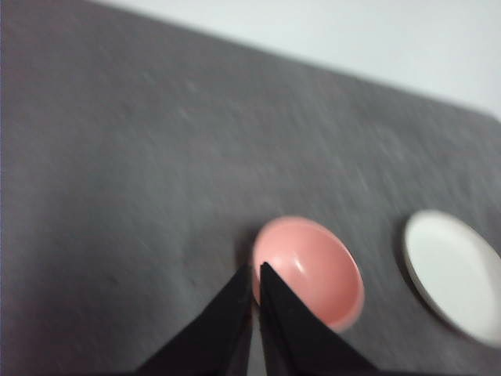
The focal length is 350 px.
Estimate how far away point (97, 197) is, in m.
0.370
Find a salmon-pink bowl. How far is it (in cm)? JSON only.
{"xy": [307, 254], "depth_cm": 40.4}
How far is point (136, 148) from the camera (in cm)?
43.0
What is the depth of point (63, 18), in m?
0.528
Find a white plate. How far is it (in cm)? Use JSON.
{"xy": [452, 265], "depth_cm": 53.0}
